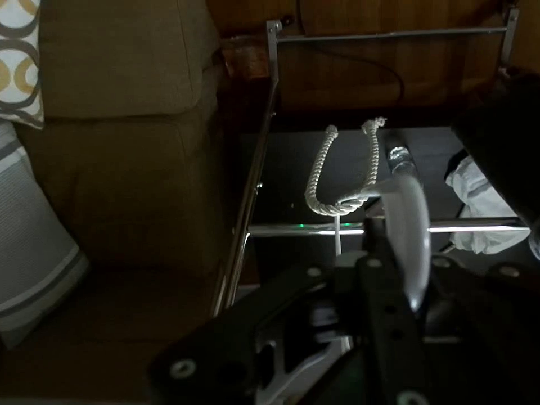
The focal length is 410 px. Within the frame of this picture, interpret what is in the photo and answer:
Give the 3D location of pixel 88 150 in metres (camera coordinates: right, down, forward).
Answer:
(-0.455, -0.131, 1.089)

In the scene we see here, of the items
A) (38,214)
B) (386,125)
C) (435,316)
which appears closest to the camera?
(435,316)

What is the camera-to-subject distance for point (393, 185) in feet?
0.456

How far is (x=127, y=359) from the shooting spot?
1.148m

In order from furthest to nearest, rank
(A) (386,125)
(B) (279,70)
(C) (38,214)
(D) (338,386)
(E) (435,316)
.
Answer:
(B) (279,70) > (C) (38,214) > (A) (386,125) > (E) (435,316) > (D) (338,386)

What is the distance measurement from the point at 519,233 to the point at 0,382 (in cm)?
142.4

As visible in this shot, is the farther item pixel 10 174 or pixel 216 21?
pixel 216 21

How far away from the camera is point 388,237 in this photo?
0.141m

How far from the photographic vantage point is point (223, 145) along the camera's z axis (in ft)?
4.462

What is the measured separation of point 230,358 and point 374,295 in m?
0.038

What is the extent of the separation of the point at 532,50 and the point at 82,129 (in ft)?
4.463

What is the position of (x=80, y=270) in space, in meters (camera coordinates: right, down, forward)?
(-0.568, 0.206, 1.299)

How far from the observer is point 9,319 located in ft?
3.722

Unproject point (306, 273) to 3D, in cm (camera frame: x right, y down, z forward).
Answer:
(1.1, 2.1, 12.2)

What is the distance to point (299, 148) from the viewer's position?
3.488ft

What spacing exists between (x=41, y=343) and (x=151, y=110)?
0.710 meters

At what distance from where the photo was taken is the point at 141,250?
1270mm

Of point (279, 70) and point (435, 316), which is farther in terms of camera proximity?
point (279, 70)

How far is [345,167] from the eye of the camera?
3.550ft

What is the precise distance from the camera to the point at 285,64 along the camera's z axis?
137.4 centimetres

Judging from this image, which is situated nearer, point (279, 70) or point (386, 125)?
point (386, 125)

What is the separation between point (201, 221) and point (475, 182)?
74.7cm

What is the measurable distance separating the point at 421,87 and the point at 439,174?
44.7 centimetres
